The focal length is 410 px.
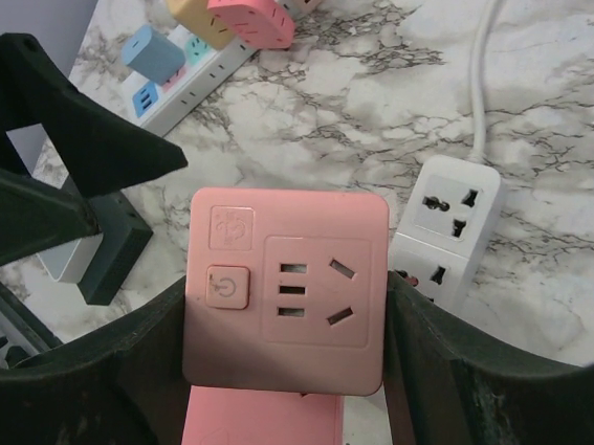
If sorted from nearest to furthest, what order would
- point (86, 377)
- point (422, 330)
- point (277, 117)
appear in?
1. point (86, 377)
2. point (422, 330)
3. point (277, 117)

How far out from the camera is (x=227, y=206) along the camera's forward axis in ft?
0.398

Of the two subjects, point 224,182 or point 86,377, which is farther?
point 224,182

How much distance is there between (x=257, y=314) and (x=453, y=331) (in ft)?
0.174

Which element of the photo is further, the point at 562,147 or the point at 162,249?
the point at 162,249

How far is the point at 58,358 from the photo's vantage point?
0.256 feet

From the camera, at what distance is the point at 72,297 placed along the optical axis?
49.2 cm

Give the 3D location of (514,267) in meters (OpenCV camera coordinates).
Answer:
(0.134, 0.028, 0.246)

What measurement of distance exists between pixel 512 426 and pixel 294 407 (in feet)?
0.391

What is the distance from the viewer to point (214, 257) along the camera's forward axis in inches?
4.71

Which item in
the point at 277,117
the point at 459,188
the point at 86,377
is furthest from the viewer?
the point at 277,117

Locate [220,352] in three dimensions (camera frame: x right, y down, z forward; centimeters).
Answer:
(-2.1, 3.7, 11.5)

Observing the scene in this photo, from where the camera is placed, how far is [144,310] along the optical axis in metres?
0.108

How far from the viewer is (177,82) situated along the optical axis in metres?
0.418

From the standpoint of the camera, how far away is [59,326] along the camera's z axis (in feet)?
1.629

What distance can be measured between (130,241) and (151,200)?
5.2cm

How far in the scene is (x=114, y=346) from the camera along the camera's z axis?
0.279 feet

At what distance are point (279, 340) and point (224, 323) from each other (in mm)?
16

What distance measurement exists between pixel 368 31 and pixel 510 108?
0.139 m

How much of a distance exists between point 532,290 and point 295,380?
18.8cm

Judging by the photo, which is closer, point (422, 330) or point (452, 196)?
point (422, 330)

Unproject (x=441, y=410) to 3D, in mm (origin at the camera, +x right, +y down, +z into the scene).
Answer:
(29, 38, 80)

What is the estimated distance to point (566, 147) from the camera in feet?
0.801
